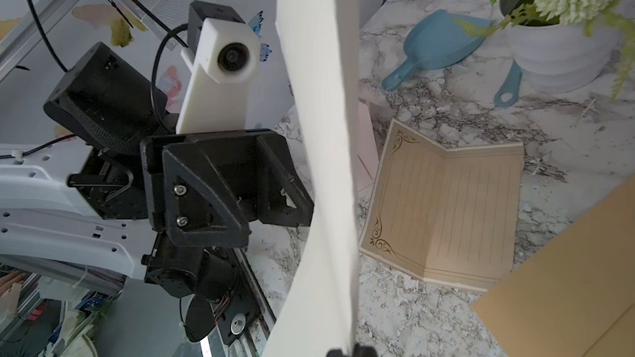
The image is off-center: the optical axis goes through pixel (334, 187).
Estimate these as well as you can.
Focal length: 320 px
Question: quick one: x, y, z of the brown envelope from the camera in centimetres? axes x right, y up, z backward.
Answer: (26.0, -8.9, -29.4)

